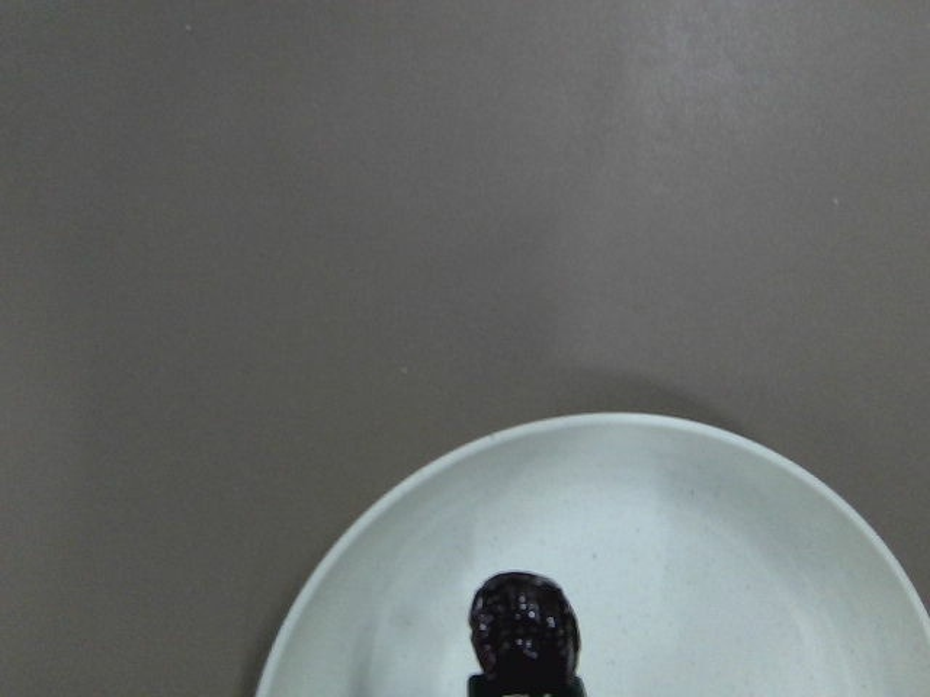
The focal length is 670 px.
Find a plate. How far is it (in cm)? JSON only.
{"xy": [718, 574], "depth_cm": 21.0}
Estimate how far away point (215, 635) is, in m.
0.206
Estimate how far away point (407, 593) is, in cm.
20.2
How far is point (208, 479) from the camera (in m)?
0.209
